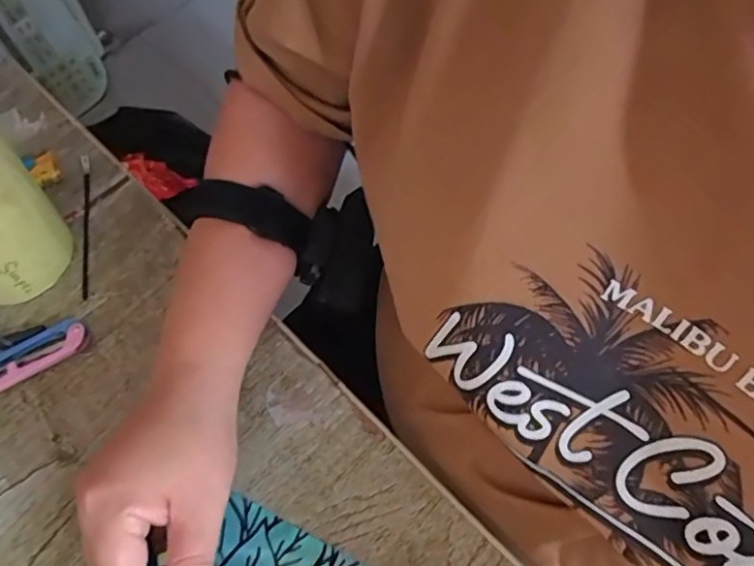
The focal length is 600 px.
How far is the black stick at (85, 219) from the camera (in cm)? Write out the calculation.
Opposite edges: (84, 154), (86, 300)
True span ~ 9.7 cm
Apparent span = sqrt((86 - 84)**2 + (300 - 154)**2) = 146 px
Depth = focal length * true span / apparent span = 600 * 9.7 / 146 = 39.9 cm
